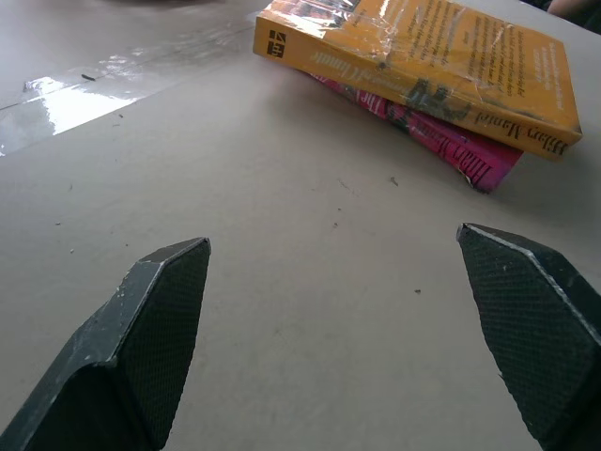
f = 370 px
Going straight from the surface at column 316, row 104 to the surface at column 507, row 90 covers 0.12 meters.
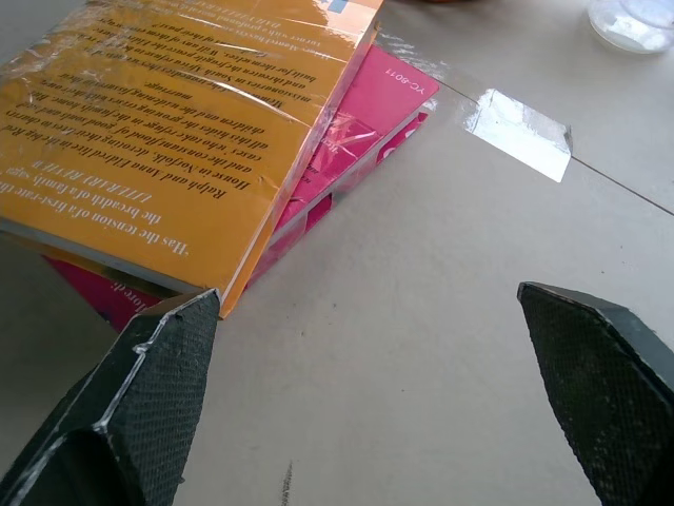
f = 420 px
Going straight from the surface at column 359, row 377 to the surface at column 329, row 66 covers 0.14 meters.
